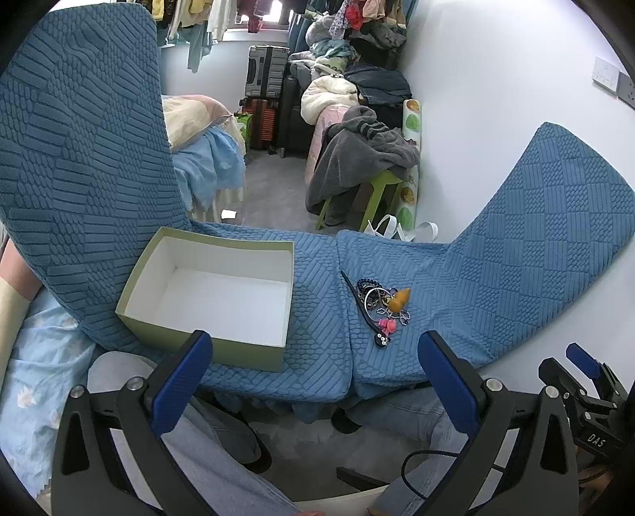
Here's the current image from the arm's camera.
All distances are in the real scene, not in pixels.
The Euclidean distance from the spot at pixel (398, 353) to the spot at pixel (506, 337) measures 28 cm.
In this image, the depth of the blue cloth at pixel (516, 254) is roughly 42 cm.
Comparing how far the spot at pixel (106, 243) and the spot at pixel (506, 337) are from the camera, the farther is the spot at pixel (506, 337).
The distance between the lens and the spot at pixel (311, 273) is 49 cm.
